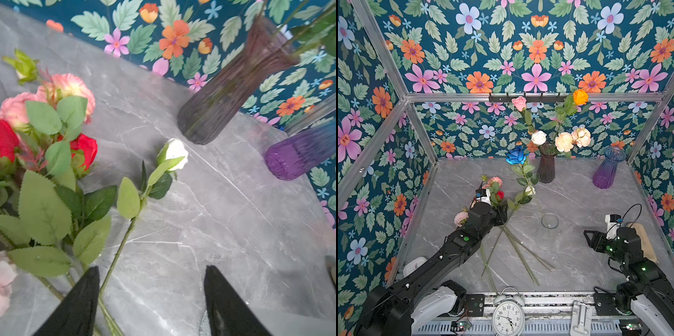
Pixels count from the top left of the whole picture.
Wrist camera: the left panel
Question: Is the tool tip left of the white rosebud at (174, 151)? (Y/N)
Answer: Y

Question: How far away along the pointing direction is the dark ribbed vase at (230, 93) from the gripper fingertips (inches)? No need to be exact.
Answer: 12in

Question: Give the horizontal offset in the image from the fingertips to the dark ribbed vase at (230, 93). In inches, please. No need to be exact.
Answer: 6in right

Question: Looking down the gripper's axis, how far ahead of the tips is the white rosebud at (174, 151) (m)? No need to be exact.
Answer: 0.24m

